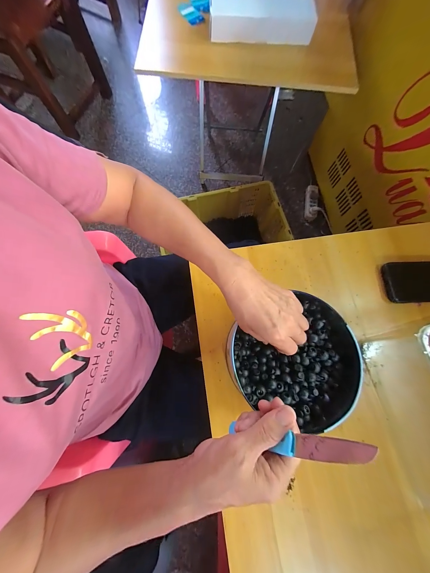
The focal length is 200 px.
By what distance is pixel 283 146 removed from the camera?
1.376 metres

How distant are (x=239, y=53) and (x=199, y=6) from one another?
20.3cm

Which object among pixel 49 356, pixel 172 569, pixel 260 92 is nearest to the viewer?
pixel 49 356

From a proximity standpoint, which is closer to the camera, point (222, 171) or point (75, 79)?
point (222, 171)

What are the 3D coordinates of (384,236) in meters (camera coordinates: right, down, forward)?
(0.348, -0.103, 0.419)

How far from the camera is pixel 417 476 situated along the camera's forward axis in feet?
1.053

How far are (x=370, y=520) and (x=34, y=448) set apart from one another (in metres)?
0.464

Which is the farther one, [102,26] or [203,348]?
[102,26]

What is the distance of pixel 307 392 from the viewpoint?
11.65 inches

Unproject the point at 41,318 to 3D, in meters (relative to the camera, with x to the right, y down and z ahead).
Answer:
(-0.150, 0.028, 0.177)

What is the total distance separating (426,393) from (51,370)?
554 millimetres

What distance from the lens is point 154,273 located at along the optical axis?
47.8 centimetres

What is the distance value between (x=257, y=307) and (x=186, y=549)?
3.189 feet

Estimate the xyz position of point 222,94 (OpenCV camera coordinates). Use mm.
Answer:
(42, -1104, 1174)

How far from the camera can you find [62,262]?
19.2cm

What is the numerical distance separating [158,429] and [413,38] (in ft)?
4.736

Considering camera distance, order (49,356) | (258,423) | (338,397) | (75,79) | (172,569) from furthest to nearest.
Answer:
(75,79) > (172,569) > (338,397) > (258,423) > (49,356)

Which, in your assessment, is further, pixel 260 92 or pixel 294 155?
pixel 294 155

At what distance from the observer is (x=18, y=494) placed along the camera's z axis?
0.155 m

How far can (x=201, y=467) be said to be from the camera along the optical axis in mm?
199

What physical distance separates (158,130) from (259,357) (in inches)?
53.62

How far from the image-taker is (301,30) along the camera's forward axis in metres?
0.543

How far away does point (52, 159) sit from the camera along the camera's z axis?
197 mm
